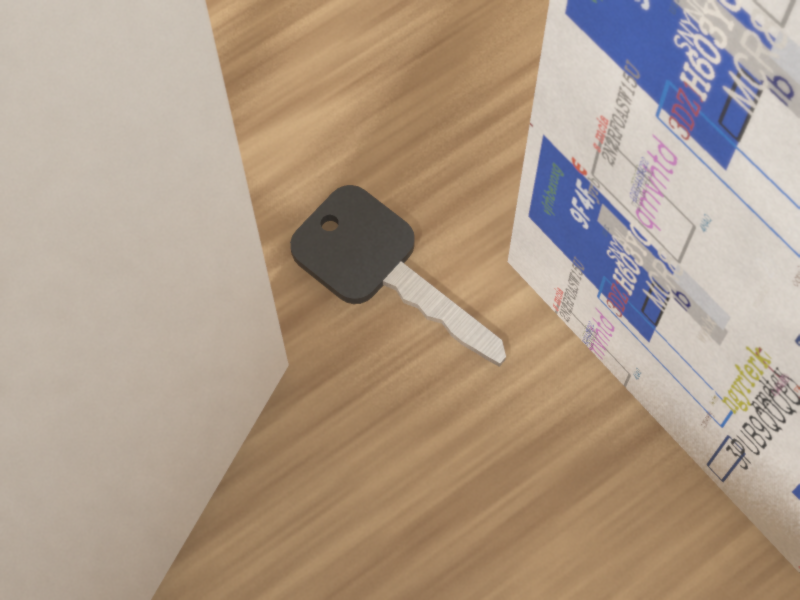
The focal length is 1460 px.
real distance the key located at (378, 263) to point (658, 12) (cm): 12.7
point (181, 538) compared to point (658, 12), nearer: point (658, 12)
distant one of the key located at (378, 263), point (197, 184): key located at (378, 263)
